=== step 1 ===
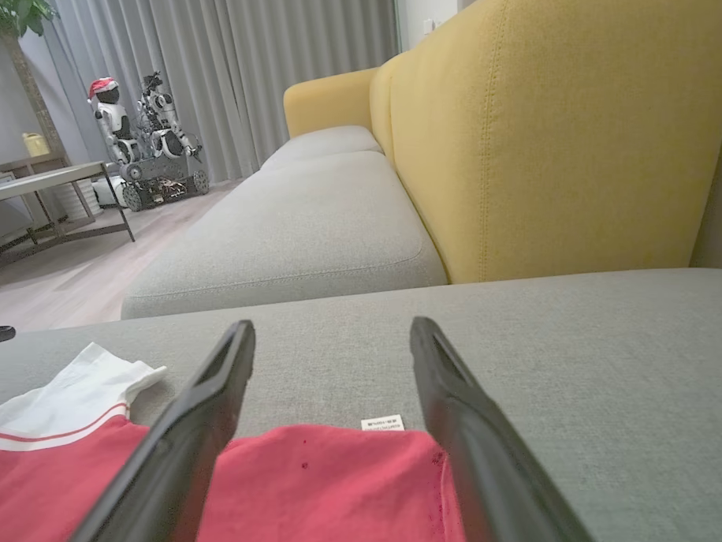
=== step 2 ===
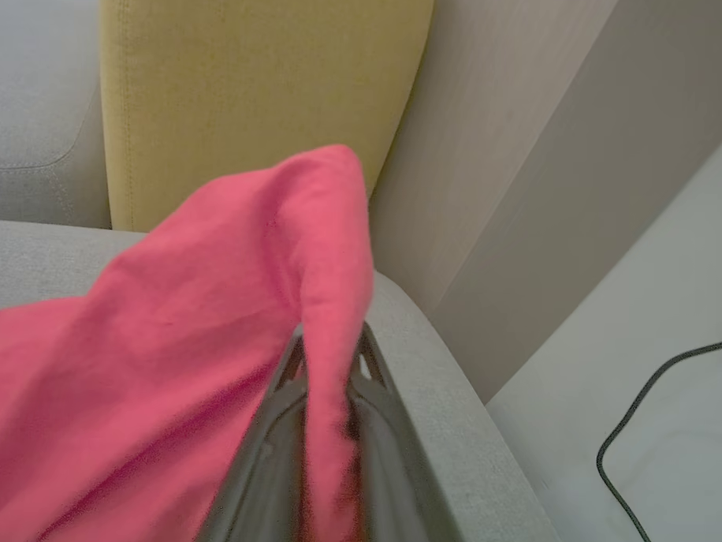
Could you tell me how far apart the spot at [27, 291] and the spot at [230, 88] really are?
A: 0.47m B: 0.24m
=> B
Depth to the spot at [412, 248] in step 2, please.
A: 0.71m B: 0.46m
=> B
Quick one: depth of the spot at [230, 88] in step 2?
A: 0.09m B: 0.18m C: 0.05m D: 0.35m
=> D
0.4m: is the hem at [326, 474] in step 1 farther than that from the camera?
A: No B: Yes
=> A
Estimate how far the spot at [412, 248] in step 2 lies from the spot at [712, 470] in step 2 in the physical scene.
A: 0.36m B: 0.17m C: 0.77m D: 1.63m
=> A
